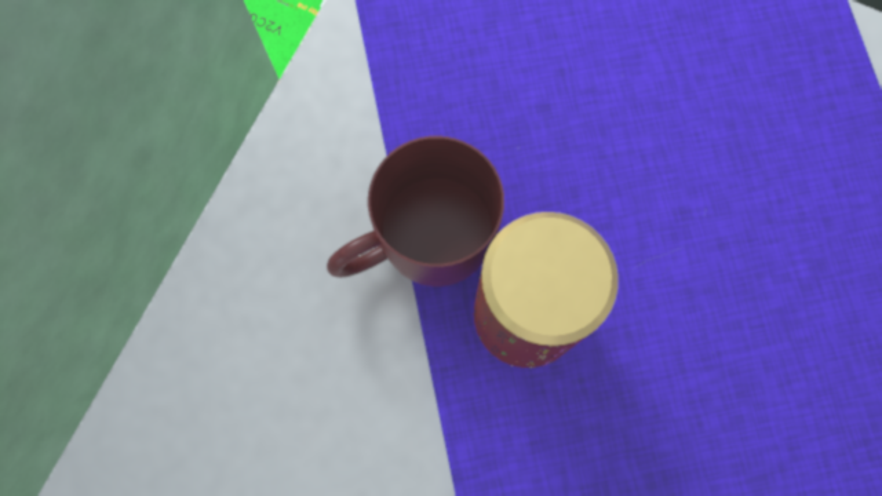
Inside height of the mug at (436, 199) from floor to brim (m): 0.064 m
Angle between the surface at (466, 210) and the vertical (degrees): 90°
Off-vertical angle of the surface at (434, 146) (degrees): 0°
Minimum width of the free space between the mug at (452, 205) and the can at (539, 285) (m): 0.007 m
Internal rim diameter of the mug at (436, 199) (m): 0.074 m
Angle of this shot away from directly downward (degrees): 14°
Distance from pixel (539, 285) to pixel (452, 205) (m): 0.146 m
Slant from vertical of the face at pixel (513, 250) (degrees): 90°
